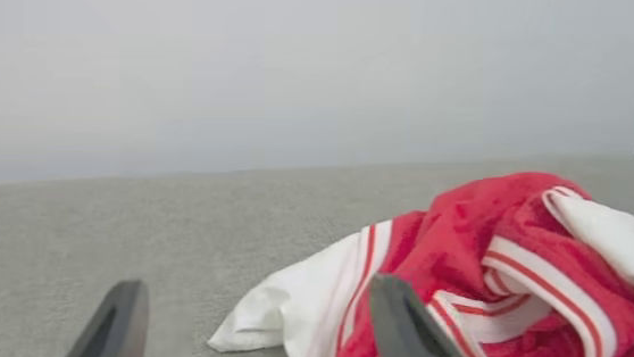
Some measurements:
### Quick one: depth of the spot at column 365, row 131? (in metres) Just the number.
0.661

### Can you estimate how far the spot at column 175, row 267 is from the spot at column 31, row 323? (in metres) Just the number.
0.090

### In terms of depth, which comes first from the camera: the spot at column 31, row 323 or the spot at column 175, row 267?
spot at column 31, row 323

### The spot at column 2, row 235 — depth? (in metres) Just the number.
0.363

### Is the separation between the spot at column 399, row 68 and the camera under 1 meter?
Yep.

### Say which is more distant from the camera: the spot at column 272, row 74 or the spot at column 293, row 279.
spot at column 272, row 74

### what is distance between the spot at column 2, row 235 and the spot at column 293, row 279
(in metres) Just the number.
0.219

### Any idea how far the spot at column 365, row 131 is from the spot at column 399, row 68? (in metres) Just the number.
0.080

